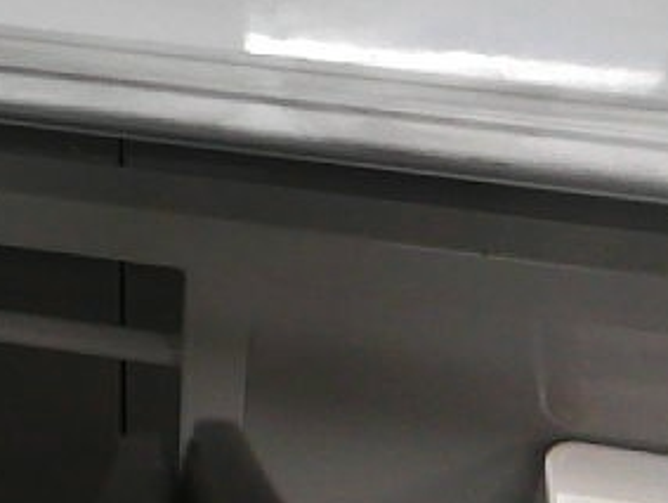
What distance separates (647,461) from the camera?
375 millimetres

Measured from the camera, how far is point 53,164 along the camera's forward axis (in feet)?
0.900

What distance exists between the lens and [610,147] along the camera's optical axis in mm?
254

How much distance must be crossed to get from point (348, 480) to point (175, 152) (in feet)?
0.550

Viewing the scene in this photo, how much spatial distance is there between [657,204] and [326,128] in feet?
0.237

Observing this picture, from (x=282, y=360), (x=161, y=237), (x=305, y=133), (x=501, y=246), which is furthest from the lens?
(x=282, y=360)

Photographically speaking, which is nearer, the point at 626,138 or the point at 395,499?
the point at 626,138

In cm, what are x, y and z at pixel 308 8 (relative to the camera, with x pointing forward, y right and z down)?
(25.6, -0.6, -5.4)

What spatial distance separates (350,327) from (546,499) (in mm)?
79

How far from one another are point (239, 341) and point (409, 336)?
0.051m

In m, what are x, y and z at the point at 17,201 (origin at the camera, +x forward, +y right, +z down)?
(0.306, -0.086, -0.013)

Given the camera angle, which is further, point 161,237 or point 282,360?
point 282,360

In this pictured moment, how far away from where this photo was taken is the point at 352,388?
369mm

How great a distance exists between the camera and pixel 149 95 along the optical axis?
0.830ft

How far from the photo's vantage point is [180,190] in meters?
0.287

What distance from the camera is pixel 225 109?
0.253 metres

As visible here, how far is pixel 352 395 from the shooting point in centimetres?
37.1

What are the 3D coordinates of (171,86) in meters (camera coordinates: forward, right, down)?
(0.254, -0.036, -0.037)

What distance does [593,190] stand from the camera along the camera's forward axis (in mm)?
257

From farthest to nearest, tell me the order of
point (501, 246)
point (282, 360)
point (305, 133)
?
point (282, 360)
point (501, 246)
point (305, 133)

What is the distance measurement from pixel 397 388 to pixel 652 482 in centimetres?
8.1

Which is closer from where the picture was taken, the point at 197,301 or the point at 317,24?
the point at 317,24

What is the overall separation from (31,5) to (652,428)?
233mm
